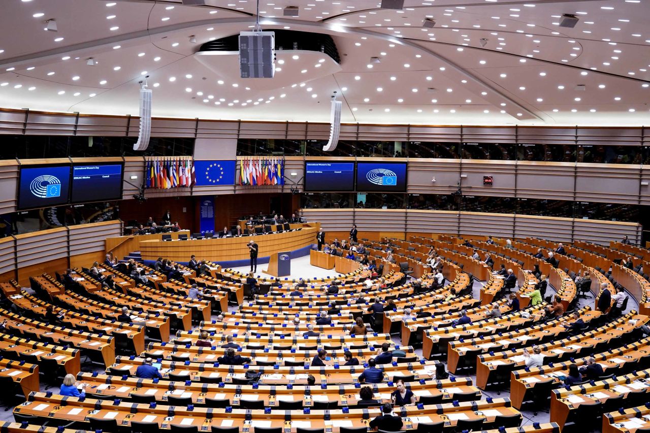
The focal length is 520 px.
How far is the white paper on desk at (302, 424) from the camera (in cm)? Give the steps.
Opposite edges: (291, 424), (311, 424)
Real size: about 30.6 cm
Size in pixels = 311 - 291 = 20 px
Distance = focal length * real size / size in pixels = 520 * 30.6 / 20 = 795.6 cm
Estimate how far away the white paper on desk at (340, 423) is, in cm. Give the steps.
Opposite edges: (331, 423), (352, 423)
Real size: about 31.6 cm
Size in pixels = 352 - 331 = 21 px
Distance = focal length * real size / size in pixels = 520 * 31.6 / 21 = 782.5 cm
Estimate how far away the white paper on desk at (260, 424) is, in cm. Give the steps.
Opposite edges: (251, 425), (271, 425)
Real size: about 30.4 cm
Size in pixels = 271 - 251 = 20 px
Distance = focal length * real size / size in pixels = 520 * 30.4 / 20 = 790.4 cm
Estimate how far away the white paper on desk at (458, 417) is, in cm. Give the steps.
Opposite edges: (447, 417), (467, 415)
Real size: about 31.0 cm
Size in pixels = sqrt((467 - 447)^2 + (417 - 415)^2) = 20 px
Distance = focal length * real size / size in pixels = 520 * 31.0 / 20 = 806.0 cm
